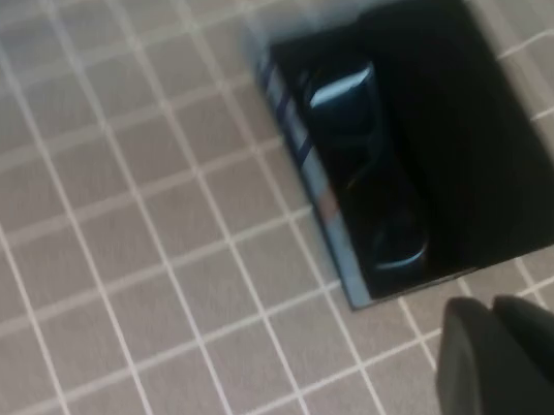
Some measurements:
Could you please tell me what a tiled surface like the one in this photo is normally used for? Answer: It is normally used as a hard-wearing covering that is easy to clean.
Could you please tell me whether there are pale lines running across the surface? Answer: Yes, there are.
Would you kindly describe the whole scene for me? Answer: The photo looks down at a surface of greyish-brown tiles with pale lines between them. A dark, box-like object with a glossy black shape on it lies towards the upper right, and part of a dark gripper shows at the lower right. The picture is somewhat blurry.
Could you estimate how far the spot at pixel (411, 366) is from the camera (mm)? Just the number. Answer: 371
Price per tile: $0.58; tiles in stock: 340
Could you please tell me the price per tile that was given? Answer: The price given is $0.58 per tile.
